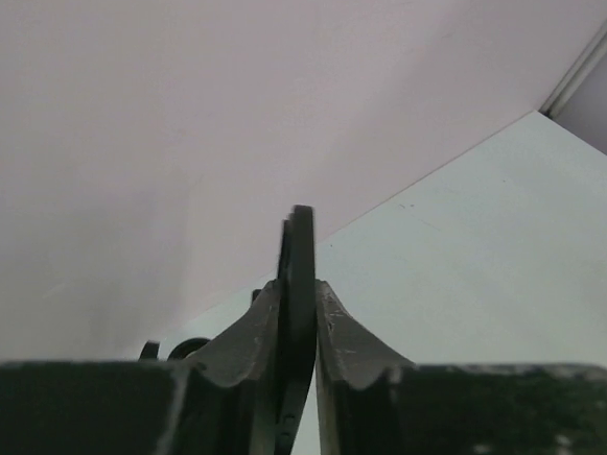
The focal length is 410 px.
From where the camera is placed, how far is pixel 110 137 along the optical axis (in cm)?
18.2

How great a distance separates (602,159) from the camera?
696 mm

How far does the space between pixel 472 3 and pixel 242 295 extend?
31.9 cm

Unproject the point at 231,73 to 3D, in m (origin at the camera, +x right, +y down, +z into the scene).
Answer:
(-0.036, -0.077, 0.205)

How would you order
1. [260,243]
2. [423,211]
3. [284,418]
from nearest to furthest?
1. [284,418]
2. [260,243]
3. [423,211]

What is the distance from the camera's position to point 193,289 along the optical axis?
13.08 inches

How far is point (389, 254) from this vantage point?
1.539 ft

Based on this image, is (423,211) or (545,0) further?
(423,211)

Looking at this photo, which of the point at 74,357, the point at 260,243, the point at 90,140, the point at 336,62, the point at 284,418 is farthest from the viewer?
the point at 260,243

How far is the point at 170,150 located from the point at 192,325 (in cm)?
20.3

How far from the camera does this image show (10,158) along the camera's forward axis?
0.520 ft

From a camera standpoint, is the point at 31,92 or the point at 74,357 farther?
the point at 74,357

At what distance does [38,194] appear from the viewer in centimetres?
17.7

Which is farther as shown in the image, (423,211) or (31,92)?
(423,211)

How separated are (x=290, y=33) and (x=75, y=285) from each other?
18.5 cm

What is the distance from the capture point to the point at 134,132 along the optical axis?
18.9cm

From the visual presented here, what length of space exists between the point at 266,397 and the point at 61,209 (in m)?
0.163

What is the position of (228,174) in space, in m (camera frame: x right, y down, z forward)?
(-0.048, -0.034, 0.261)

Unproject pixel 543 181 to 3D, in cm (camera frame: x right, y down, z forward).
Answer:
(36.8, -7.1, 62.2)

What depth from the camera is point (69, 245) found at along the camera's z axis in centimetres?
21.0

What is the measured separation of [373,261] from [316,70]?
0.848 ft

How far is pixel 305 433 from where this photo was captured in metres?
0.333

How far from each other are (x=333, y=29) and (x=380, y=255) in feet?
0.927
